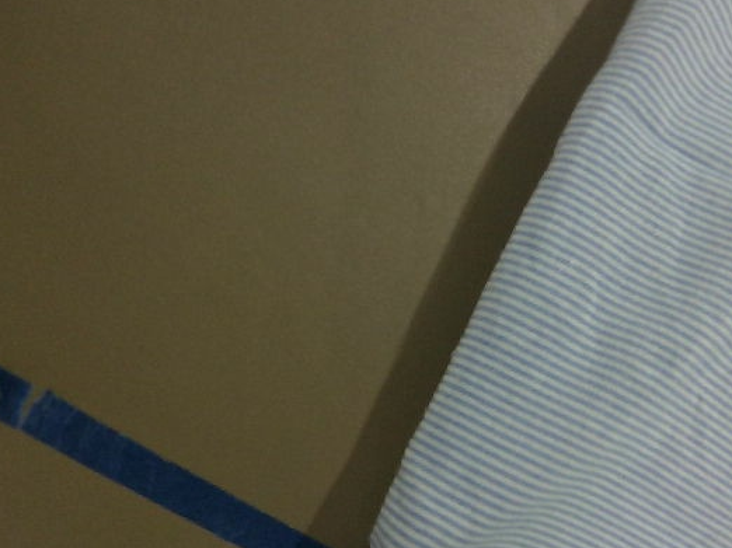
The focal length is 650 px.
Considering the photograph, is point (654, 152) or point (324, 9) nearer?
point (324, 9)

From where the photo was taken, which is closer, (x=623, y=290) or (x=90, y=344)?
(x=90, y=344)

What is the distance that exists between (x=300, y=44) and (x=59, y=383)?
0.098m

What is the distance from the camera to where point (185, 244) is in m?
0.152

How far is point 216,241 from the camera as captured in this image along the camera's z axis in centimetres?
15.5

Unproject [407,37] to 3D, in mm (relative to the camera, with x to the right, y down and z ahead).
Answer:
(11, -61, 169)

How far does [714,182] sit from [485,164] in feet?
0.222

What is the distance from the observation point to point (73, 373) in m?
0.145

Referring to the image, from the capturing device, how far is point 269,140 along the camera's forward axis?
158mm

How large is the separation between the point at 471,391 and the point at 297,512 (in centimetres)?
5.3

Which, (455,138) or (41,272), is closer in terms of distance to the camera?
(41,272)

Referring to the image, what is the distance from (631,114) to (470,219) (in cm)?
5.3

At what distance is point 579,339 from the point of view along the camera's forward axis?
172mm

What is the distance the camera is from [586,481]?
0.556 ft

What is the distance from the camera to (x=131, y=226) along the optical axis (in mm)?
148

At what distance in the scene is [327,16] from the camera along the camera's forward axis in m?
0.162

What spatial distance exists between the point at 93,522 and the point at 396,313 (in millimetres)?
88

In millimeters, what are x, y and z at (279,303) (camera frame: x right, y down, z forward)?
(-21, 7, 160)

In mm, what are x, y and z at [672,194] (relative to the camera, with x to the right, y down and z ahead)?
(85, -22, 185)

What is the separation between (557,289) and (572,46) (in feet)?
0.231

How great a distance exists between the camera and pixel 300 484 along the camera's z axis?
163 millimetres
